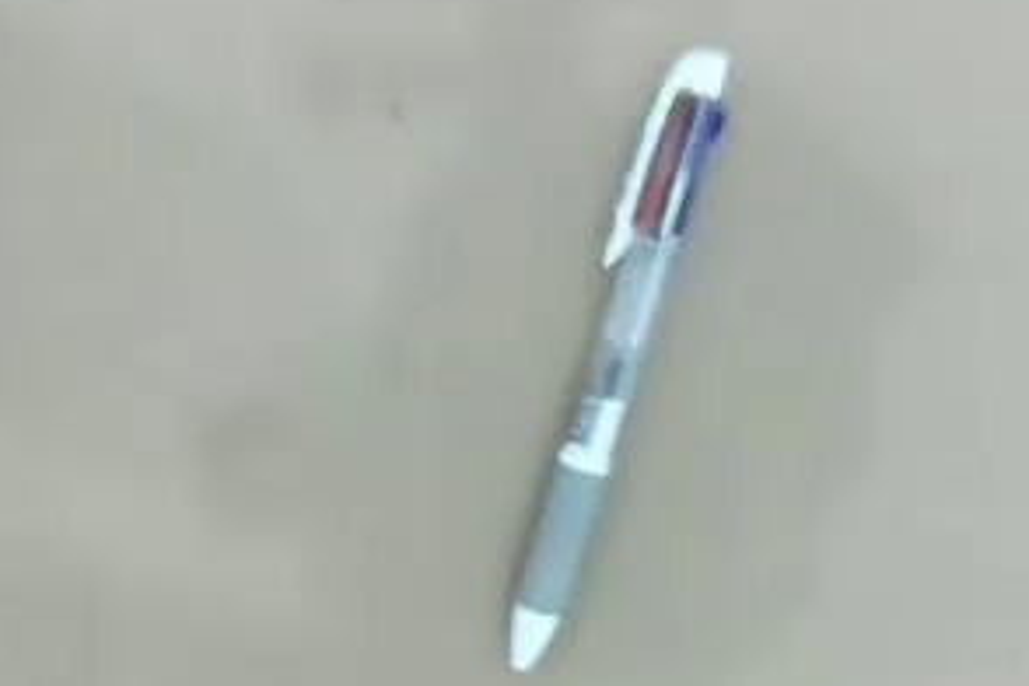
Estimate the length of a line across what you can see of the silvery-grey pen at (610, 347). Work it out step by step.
True size ≈ 14.2 cm
Edge pixels: (511, 660), (706, 50)
Apparent size = √((706 − 511)² + (660 − 50)²) = 640 px
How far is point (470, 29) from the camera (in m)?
0.250
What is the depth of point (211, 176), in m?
0.257
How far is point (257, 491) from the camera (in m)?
0.281
